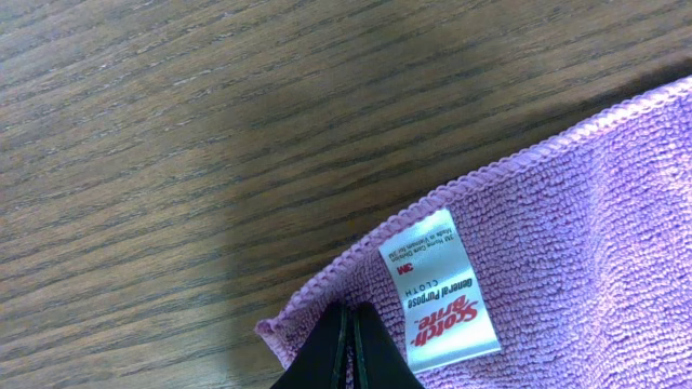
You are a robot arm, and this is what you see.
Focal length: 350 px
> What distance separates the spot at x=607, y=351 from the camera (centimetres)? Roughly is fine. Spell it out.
Nine centimetres.
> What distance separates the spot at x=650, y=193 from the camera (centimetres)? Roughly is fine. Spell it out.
Nine centimetres.
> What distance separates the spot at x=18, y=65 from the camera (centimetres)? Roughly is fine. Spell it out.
Ten centimetres.
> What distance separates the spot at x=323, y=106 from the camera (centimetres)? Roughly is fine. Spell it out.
Ten centimetres.
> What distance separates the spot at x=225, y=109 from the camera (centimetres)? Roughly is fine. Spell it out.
Ten centimetres.
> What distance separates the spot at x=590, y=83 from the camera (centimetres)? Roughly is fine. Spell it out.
Nine centimetres.
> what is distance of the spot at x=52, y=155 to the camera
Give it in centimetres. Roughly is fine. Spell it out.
Ten centimetres.
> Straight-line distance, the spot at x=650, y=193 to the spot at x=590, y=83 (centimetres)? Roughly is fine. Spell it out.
Three centimetres.
